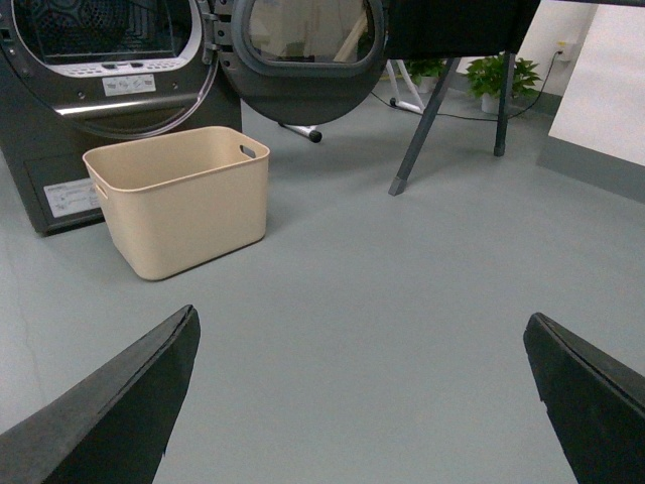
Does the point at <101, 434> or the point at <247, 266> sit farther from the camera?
The point at <247, 266>.
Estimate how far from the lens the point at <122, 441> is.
6.9 cm.
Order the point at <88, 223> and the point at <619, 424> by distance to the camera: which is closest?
The point at <619, 424>.
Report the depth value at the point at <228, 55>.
107.5 cm.
